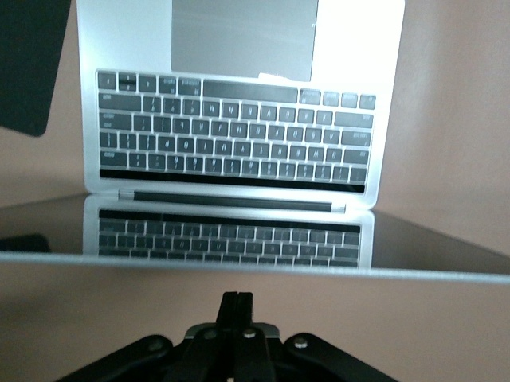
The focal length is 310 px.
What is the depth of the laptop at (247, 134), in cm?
31.0
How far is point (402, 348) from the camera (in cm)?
37.2
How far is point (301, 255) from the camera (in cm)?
31.3
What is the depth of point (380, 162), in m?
0.323
